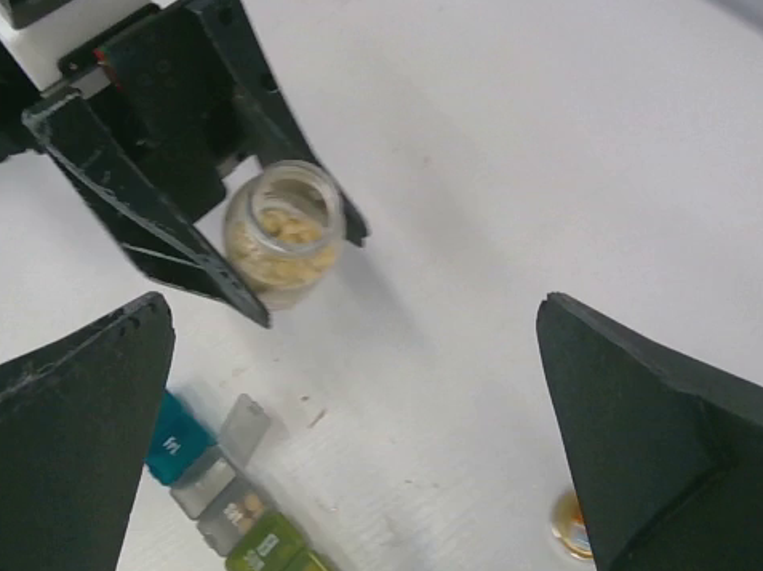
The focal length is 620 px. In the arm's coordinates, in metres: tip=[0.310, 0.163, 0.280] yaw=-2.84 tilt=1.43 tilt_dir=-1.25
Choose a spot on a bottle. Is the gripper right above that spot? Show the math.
Bottle: at (283, 219)
Going straight down, the gripper lands at: (434, 486)
Gap right in the image ≈ -0.042 m
Gap up in the image ≈ 0.070 m
Image right, in the arm's axes = (cos(yaw), sin(yaw)) = (cos(-2.84), sin(-2.84)) = (-0.955, -0.297)
Image up, in the arm's axes = (-sin(yaw), cos(yaw)) = (0.297, -0.955)
Move = gap right × image right + gap up × image up = -0.042 × (-0.955, -0.297) + 0.070 × (0.297, -0.955) = (0.061, -0.054) m
New position = tip + move = (0.310, 0.163) + (0.061, -0.054) = (0.371, 0.109) m
Length of the move = √(0.061² + (-0.054)²) = 0.081 m
Lined up (within 0.02 m)? 0.081 ≥ 0.02, so no
